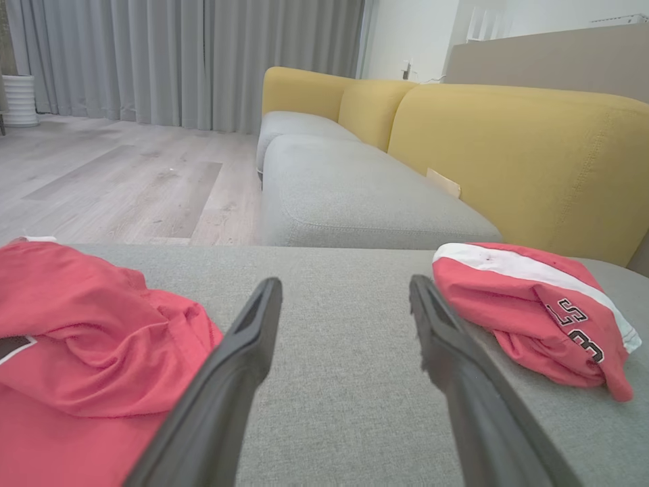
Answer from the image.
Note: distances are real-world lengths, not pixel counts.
Between the spot at pixel (x=417, y=141) and the spot at pixel (x=84, y=37), what's the distance?
Answer: 3.36 m
Does the spot at pixel (x=589, y=462) lie farther from the camera than the spot at pixel (x=271, y=111)? Write 1 for yes and 0 for no.
Answer: 0
Find the real distance, not the image one, between the spot at pixel (x=589, y=462) and the spot at pixel (x=271, y=111).
Answer: 2.97 m
What's the distance from my viewpoint to the spot at pixel (x=417, y=141)?
Answer: 1.39 m
Check the photo: how much farther is the spot at pixel (x=84, y=37) than the spot at pixel (x=637, y=308)?
Answer: 2.63 m
Where along the depth axis is the spot at pixel (x=381, y=120), counting from the camera?
Answer: 1.76 m
What's the distance to the spot at pixel (x=235, y=197) from the camera position?
Answer: 1.76 m
